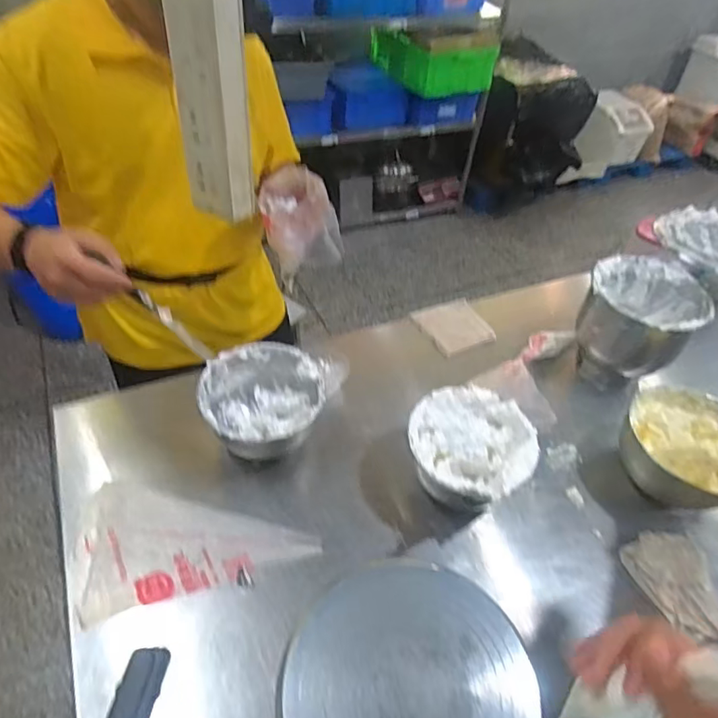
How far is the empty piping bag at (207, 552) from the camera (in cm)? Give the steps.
Edge pixels: (74, 610), (320, 540)
Physical size ≈ 41.0 cm
Apparent size = √((320 − 74)² + (610 − 540)²) = 256 px
Focal length ≈ 520 px
Distance = focal length × physical size / apparent size = 520 × 41.0 / 256 = 83.3 cm
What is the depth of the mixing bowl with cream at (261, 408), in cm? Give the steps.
Edge pixels: (196, 399), (327, 399)
Physical size ≈ 23.5 cm
Apparent size = 327 − 196 = 131 px
Distance = focal length × physical size / apparent size = 520 × 23.5 / 131 = 93.3 cm
